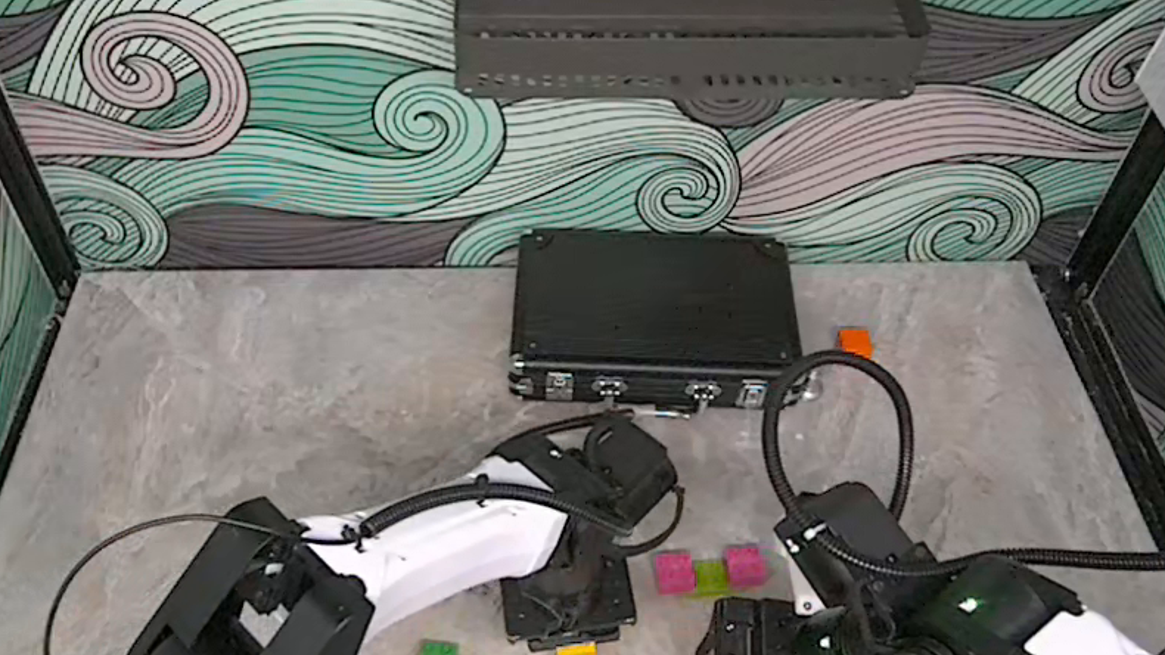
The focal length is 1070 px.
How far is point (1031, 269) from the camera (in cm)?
125.6
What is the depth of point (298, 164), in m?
1.19
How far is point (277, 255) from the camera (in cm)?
126.6
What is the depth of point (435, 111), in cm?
112.9
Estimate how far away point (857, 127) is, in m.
1.14
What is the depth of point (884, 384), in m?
0.74
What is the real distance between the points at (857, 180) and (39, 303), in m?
0.95
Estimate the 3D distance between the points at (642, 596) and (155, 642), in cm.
53.3
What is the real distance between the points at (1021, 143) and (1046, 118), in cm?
3.8
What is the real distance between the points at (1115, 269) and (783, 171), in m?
0.41
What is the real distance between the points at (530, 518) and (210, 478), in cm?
52.3
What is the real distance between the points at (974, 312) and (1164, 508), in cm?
27.6
